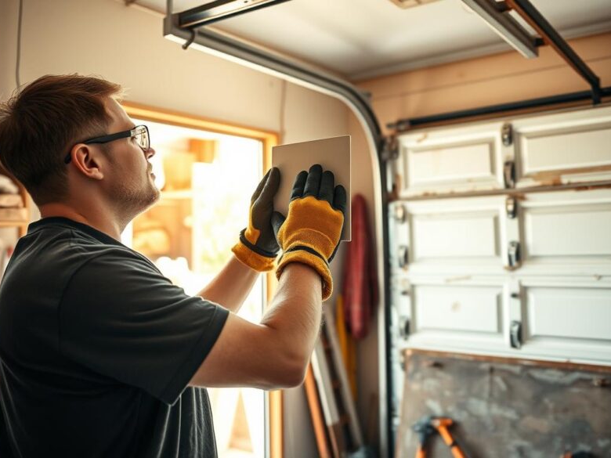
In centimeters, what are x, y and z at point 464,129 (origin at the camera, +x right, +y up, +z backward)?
(105, 66, -356)

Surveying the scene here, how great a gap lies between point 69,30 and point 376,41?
1.97 meters

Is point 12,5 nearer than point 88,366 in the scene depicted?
No

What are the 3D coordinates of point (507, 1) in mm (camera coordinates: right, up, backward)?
(797, 901, -2119)

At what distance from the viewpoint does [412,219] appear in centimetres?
381

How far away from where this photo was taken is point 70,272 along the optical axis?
3.44 feet

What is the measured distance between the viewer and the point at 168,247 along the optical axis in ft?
17.6

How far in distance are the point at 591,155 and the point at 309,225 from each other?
8.12ft

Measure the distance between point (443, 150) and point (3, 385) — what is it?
9.96 ft

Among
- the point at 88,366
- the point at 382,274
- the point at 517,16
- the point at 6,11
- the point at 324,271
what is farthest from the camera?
the point at 382,274

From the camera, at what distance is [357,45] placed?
3.87 m

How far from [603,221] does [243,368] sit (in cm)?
278

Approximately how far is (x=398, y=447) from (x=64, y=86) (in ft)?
10.0

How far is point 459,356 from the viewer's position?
3532mm

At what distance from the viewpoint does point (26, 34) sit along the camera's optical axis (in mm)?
2610

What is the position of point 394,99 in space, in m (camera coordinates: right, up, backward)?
(0.71, 1.03, -4.35)

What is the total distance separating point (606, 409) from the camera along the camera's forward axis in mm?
2949

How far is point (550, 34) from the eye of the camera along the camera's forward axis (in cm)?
247

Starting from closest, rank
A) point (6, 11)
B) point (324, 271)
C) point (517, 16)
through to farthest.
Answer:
point (324, 271) → point (6, 11) → point (517, 16)

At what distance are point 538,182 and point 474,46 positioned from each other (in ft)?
3.86

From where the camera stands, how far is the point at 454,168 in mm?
3609

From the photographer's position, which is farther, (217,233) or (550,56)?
(217,233)

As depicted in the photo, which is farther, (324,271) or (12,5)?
(12,5)
